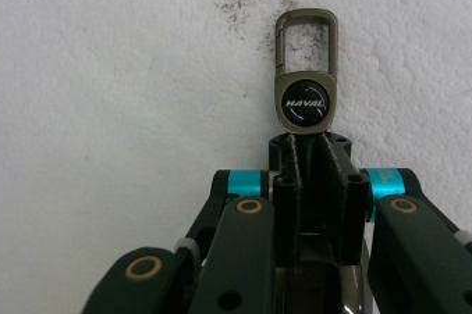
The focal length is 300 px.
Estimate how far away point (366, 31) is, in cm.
10.7
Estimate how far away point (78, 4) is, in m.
0.113
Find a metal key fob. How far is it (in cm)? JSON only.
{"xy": [305, 88], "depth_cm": 8.3}
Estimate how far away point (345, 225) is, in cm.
7.7
